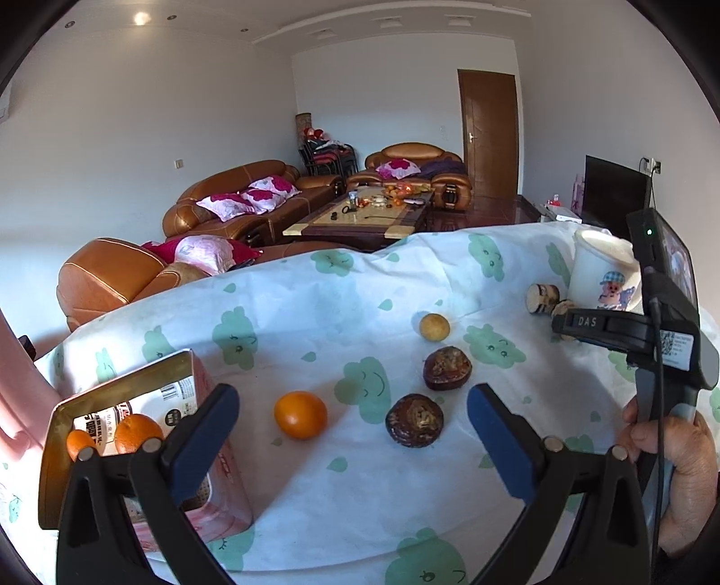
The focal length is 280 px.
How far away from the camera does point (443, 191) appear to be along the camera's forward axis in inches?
115.28

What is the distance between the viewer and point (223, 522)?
106 mm

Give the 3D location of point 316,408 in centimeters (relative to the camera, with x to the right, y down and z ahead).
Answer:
(-2.4, 7.0, 17.9)

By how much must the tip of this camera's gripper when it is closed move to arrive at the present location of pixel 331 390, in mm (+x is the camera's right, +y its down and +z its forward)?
(-16, 34, 90)

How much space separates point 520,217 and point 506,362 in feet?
12.16

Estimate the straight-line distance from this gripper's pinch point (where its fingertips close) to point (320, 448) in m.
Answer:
0.08

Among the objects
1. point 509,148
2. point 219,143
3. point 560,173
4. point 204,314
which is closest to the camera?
point 204,314

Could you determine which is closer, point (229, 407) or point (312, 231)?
point (229, 407)

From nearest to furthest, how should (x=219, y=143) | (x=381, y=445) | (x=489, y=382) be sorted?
(x=381, y=445) → (x=489, y=382) → (x=219, y=143)

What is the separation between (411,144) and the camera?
3.37m

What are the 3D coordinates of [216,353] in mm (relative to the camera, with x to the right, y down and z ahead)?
(-134, 46, 247)

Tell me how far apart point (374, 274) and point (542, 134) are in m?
3.84

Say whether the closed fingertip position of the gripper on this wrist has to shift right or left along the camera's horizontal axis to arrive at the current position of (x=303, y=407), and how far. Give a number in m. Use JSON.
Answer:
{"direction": "left", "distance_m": 0.033}

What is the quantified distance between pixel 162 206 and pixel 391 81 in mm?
3607

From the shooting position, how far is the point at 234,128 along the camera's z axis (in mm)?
2635

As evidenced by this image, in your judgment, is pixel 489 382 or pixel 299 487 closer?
pixel 299 487

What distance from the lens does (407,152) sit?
3.37 meters

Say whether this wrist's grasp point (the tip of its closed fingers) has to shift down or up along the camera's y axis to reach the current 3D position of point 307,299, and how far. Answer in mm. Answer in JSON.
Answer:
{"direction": "up", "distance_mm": 42}

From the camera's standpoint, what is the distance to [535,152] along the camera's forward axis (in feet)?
8.79

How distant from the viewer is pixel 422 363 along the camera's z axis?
0.23 meters

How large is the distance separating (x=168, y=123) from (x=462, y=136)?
3.88 metres

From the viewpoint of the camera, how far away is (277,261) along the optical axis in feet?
0.95

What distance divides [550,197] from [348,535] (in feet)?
11.91

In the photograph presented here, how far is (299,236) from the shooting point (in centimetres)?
158.4

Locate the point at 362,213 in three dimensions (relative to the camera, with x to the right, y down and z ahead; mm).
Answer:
(74, -618, 1747)

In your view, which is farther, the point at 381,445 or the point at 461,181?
the point at 461,181

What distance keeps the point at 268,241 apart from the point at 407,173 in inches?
79.84
